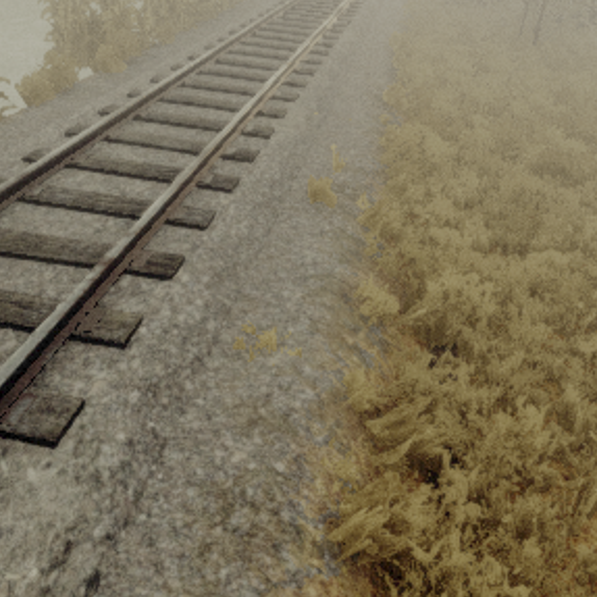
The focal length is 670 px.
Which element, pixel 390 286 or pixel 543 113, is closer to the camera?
pixel 390 286

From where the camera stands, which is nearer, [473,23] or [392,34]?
[392,34]

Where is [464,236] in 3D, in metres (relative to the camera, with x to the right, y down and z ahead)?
(1.93, -0.75, 7.56)

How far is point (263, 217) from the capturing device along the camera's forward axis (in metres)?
7.22

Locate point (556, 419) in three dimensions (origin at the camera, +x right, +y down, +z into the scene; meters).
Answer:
(2.22, 1.00, 5.80)

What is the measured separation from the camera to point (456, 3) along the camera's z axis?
25530 mm

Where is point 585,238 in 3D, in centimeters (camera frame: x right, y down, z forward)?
(361, -79, 819)

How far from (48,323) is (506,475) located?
11.0 feet

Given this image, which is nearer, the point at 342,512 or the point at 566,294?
the point at 342,512

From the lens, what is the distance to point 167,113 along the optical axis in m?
9.53

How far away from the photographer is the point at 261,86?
11466 mm

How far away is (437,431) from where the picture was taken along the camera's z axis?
491cm

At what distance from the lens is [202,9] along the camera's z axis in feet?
58.3

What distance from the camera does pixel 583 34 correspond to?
21.0 meters

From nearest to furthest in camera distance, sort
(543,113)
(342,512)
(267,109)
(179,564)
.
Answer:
(179,564), (342,512), (267,109), (543,113)

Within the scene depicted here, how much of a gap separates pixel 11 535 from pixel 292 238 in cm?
408

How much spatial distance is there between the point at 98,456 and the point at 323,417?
1.57 m

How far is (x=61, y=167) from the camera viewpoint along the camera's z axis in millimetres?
7498

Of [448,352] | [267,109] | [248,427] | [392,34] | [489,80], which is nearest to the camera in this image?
[248,427]

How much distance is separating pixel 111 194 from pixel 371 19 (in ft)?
50.1

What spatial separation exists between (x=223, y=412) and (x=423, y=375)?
1683 mm

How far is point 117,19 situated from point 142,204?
27.2ft

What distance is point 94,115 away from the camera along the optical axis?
368 inches
